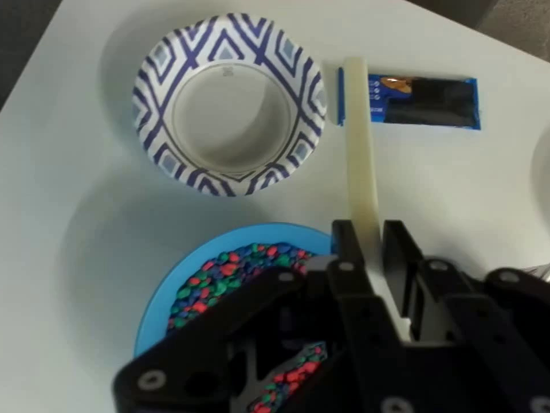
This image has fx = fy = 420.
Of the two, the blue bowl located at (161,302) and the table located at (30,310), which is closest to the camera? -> The blue bowl.
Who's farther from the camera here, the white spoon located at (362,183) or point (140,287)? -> Point (140,287).
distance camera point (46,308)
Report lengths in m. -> 0.331 meters.
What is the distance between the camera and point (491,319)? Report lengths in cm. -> 9.4 centimeters.
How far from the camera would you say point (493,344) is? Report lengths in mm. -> 86 millimeters.
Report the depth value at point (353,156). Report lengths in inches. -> 7.1 inches.
